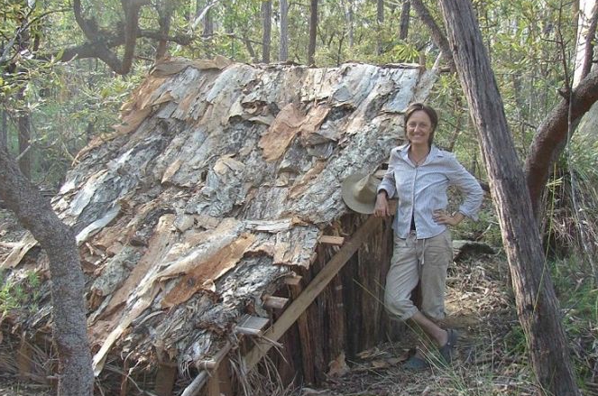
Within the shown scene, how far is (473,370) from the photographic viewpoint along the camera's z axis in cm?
474

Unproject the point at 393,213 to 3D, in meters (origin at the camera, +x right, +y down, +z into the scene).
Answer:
(0.72, 0.12, 5.07)

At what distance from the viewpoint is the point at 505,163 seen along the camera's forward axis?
347 cm

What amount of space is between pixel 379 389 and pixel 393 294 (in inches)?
27.6

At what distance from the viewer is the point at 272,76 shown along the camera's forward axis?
6246 mm

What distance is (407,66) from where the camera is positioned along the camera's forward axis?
19.2 feet

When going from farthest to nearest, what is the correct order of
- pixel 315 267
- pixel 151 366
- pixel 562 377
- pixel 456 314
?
1. pixel 456 314
2. pixel 315 267
3. pixel 151 366
4. pixel 562 377

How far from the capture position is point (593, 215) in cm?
590

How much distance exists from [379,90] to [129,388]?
3.08 meters

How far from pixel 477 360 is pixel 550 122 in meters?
1.82

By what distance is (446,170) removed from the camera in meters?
4.90

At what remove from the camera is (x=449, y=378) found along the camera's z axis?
4301 mm

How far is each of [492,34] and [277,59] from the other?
10.9 m

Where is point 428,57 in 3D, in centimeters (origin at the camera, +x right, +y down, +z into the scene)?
(168, -182, 869)

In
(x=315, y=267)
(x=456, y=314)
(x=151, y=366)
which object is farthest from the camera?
(x=456, y=314)

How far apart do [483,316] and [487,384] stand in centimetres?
167

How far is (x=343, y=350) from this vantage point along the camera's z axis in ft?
17.2

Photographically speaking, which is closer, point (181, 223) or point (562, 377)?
point (562, 377)

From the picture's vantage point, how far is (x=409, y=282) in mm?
5013

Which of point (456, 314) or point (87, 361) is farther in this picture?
point (456, 314)

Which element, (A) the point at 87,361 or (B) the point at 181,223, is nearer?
(A) the point at 87,361

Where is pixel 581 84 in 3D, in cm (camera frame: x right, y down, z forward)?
(191, -77, 454)

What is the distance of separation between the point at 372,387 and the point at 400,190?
1442 mm
